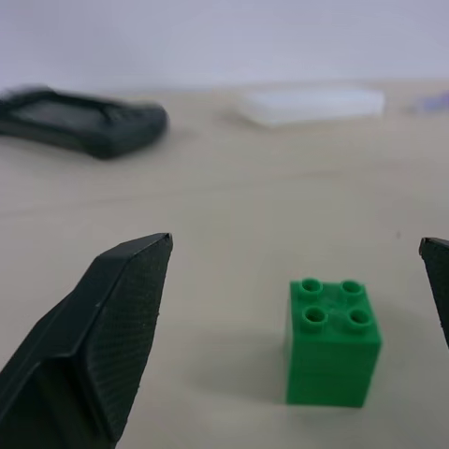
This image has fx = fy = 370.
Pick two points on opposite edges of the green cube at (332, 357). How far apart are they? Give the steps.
True span: about 4.7 cm
Opposite edges: (330, 405), (336, 283)
Apparent span = sqrt((336 - 330)^2 + (405 - 283)^2) = 122 px
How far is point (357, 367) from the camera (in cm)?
13.1
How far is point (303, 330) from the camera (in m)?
0.130
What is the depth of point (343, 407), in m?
0.141
